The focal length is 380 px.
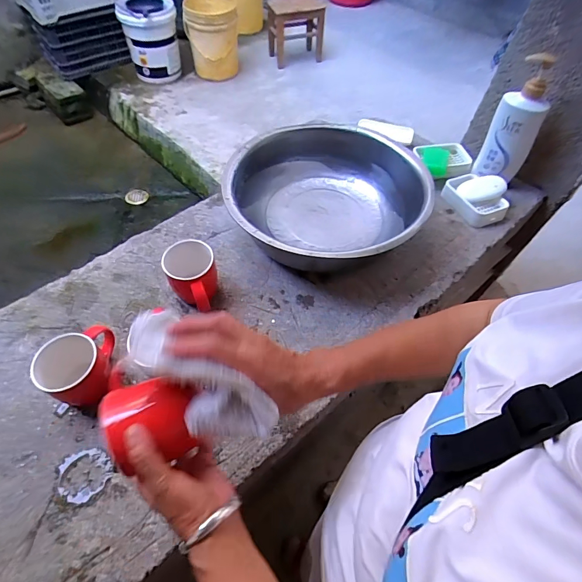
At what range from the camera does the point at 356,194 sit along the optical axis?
0.756 meters

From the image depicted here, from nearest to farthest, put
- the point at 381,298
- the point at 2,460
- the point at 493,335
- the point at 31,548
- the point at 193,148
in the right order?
1. the point at 493,335
2. the point at 31,548
3. the point at 2,460
4. the point at 381,298
5. the point at 193,148

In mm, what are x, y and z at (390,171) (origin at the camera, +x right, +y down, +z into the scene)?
(194, -234, 747)

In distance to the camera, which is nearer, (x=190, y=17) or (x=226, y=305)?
(x=226, y=305)

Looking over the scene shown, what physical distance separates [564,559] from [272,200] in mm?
660

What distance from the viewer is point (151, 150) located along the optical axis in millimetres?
2231

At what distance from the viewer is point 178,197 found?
2.037 meters

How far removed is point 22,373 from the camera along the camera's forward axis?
1.867 feet

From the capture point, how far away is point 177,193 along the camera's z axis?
2060 millimetres

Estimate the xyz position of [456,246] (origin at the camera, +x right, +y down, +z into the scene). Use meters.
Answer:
(0.316, -0.085, 0.730)

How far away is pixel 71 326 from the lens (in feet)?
2.002

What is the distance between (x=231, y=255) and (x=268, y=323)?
16.3 centimetres

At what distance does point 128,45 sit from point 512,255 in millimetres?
2354

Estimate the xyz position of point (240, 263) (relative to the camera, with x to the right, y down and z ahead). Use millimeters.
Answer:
(-92, -50, 697)

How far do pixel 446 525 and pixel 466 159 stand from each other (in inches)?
34.54

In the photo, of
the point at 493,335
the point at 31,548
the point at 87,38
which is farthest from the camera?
the point at 87,38

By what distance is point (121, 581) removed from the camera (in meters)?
0.431

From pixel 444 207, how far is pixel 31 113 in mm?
2531

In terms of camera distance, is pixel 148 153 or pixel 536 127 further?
pixel 148 153

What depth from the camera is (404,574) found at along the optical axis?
197 millimetres

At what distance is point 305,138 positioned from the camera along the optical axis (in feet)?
2.532

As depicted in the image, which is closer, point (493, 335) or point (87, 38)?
point (493, 335)

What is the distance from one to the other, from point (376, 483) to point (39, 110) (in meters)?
2.826
